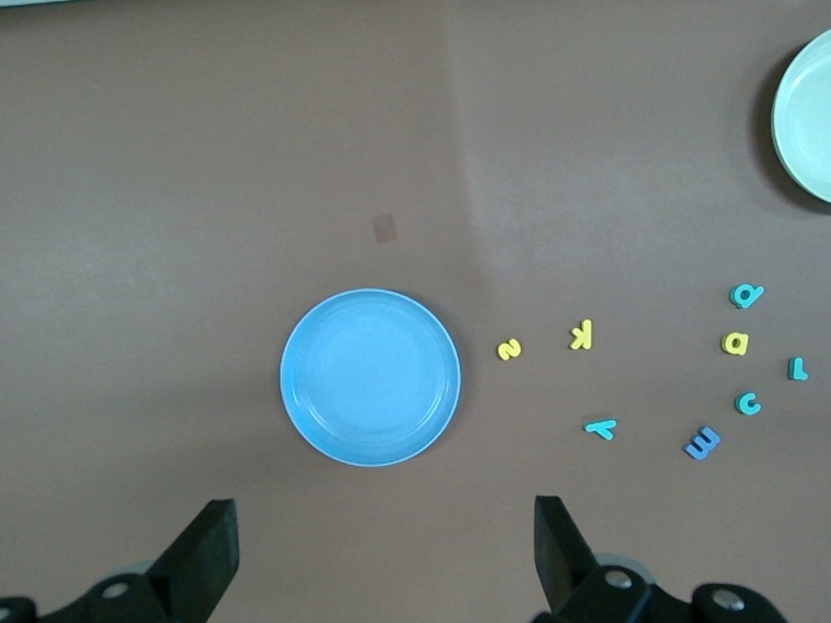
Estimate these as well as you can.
Q: Would the blue plate at pixel (370, 373) remain out ahead of the end effector after it moves 20 cm forward? True or false?
A: True
Q: Which side would I find the blue plate at pixel (370, 373) on relative to my fingers, left or right?
A: For the blue plate at pixel (370, 373), it's left.
